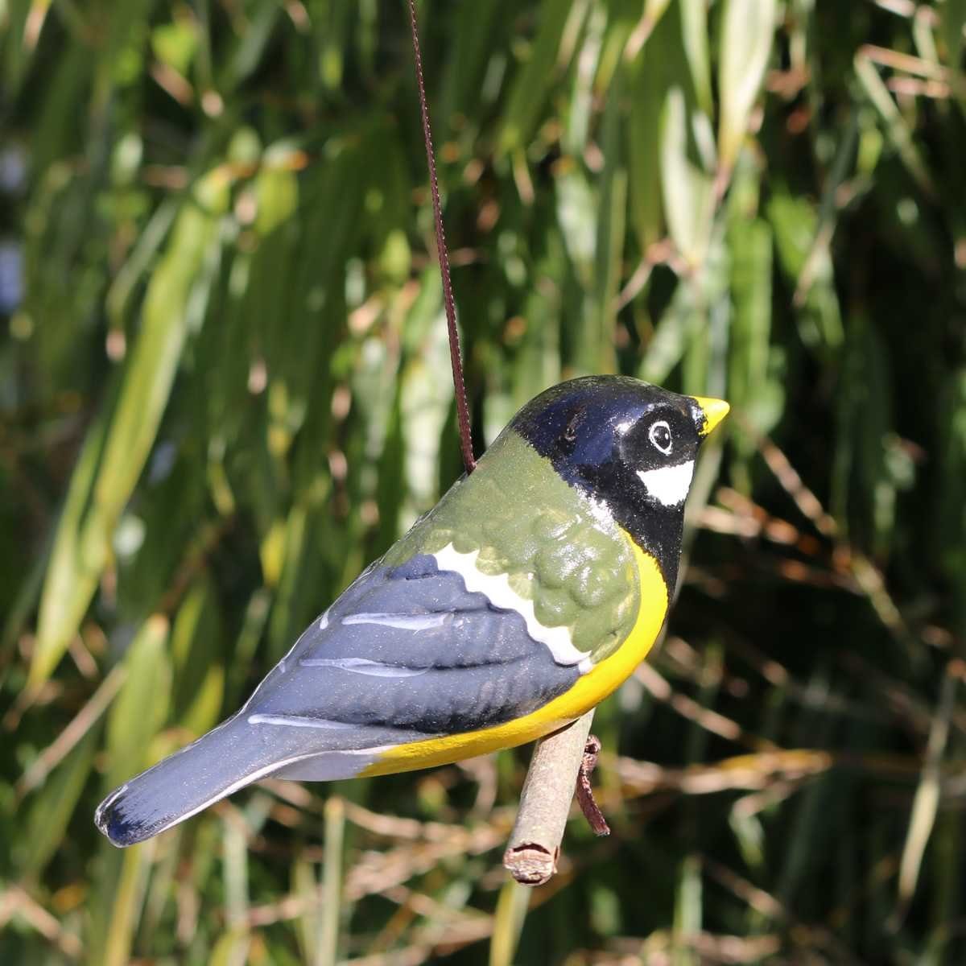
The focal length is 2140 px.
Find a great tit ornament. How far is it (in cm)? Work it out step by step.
Position in the image: (472, 613)
Opposite edges: (119, 844), (728, 410)
Apparent size = √((728 − 119)² + (844 − 410)²) = 748 px
Real size ≈ 13.0 cm
Depth = focal length × real size / apparent size = 2140 × 13.0 / 748 = 37.2 cm
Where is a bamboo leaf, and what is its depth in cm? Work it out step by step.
Position in the image: (122, 431)
Opposite edges: (34, 682), (216, 172)
Apparent size = √((216 − 34)² + (682 − 172)²) = 542 px
Real size ≈ 16.3 cm
Depth = focal length × real size / apparent size = 2140 × 16.3 / 542 = 64.4 cm
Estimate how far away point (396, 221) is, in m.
0.655
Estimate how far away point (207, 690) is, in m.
0.685
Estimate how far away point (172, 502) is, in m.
0.691
